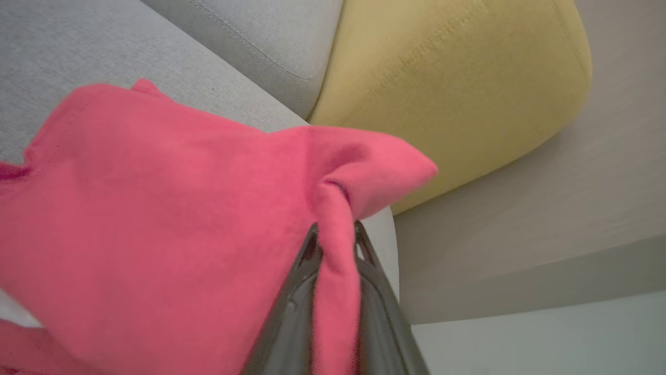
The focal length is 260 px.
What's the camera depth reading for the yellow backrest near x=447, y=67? Roughly 34.1 cm.
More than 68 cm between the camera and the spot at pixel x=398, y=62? no
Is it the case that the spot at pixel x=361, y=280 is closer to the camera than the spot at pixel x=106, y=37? yes
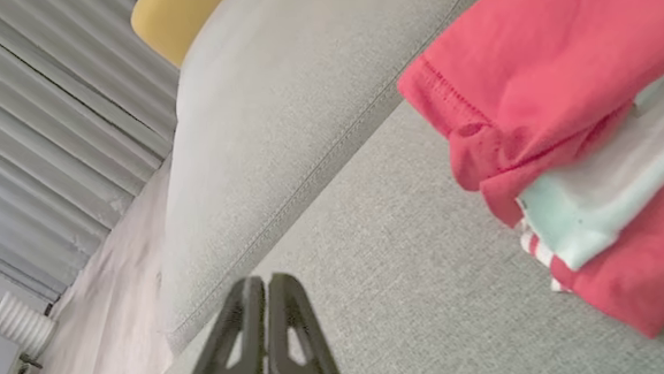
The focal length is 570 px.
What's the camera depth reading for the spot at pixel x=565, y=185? Roughly 18.0 cm.
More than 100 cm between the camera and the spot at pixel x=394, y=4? no
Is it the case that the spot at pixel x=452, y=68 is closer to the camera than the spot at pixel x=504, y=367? no
